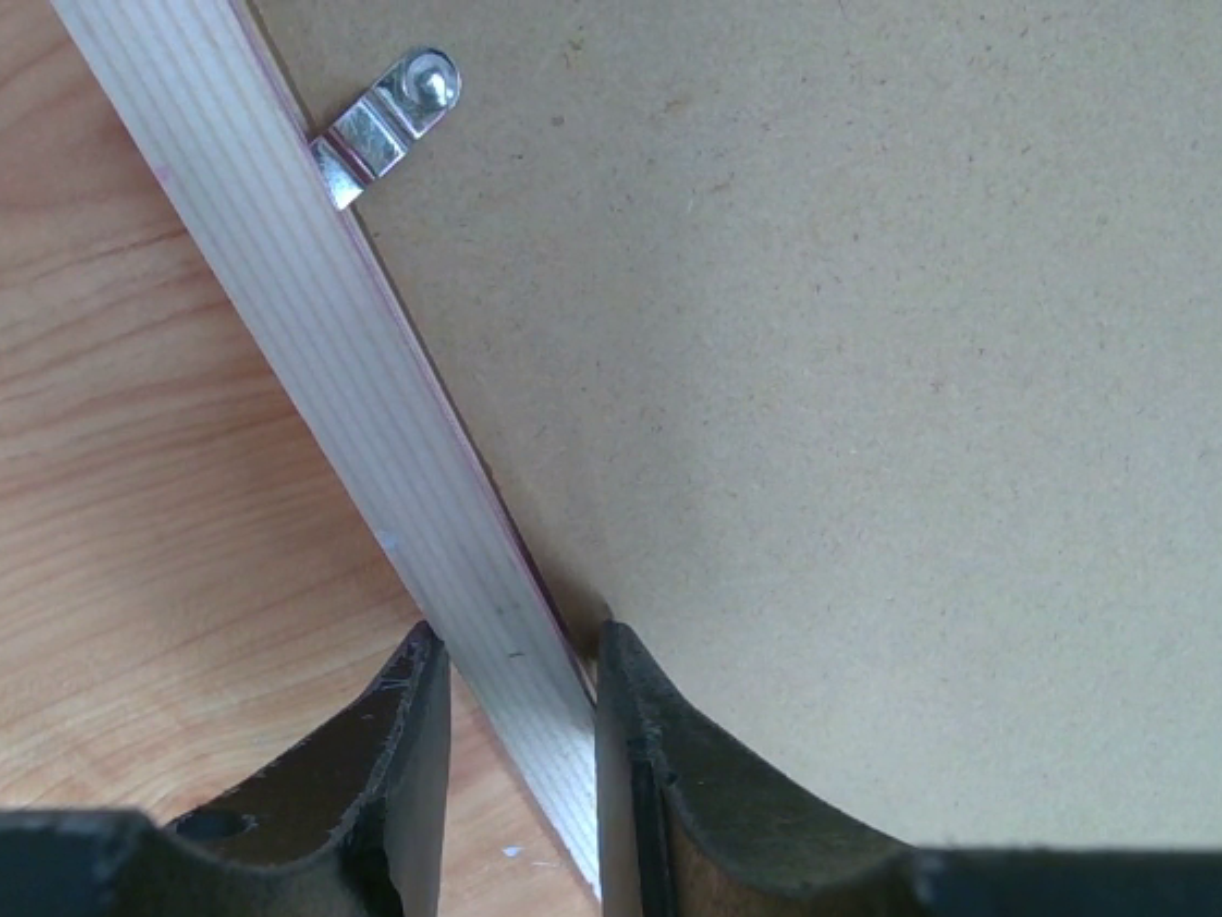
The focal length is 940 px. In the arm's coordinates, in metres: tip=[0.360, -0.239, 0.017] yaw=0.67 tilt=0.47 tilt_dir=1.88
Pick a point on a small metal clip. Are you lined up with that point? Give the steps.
Small metal clip: pixel (397, 109)
Going straight down, the gripper lands at: (524, 641)
Gap right in the image ≈ -0.016 m
Gap up in the image ≈ 0.078 m
Image right, in the arm's axes = (cos(yaw), sin(yaw)) = (cos(0.67), sin(0.67)) = (0.784, 0.621)
Image up, in the arm's axes = (-sin(yaw), cos(yaw)) = (-0.621, 0.784)
Move = gap right × image right + gap up × image up = -0.016 × (0.784, 0.621) + 0.078 × (-0.621, 0.784) = (-0.061, 0.051) m
New position = tip + move = (0.360, -0.239) + (-0.061, 0.051) = (0.299, -0.188) m
Distance to move = √((-0.061)² + 0.051²) = 0.080 m
Lined up (within 0.02 m)? 0.080 ≥ 0.02, so no
